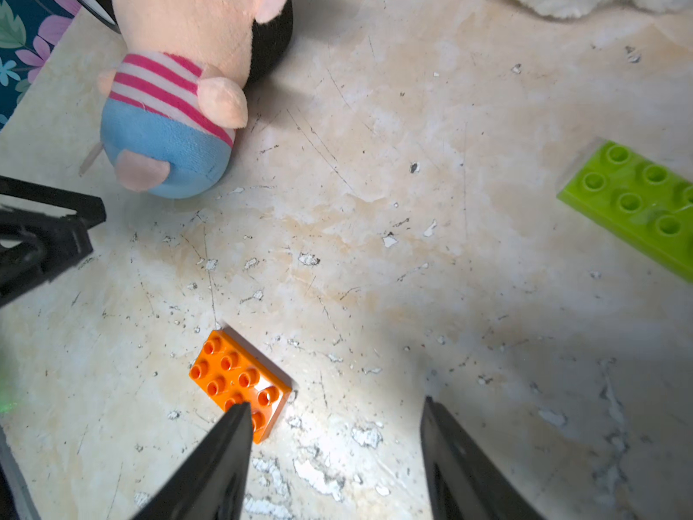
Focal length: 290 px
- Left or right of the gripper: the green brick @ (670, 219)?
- Right.
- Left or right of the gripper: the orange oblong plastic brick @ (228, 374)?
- Left.
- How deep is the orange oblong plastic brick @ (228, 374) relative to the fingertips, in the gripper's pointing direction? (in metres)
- 0.064 metres.
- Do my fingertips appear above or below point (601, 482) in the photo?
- Above.
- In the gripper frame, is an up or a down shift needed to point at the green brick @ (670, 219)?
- Up.
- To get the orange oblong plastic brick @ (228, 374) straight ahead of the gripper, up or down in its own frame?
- Down.
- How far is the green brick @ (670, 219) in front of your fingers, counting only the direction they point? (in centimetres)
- 5.7 centimetres.
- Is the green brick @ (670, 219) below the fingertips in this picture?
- No.
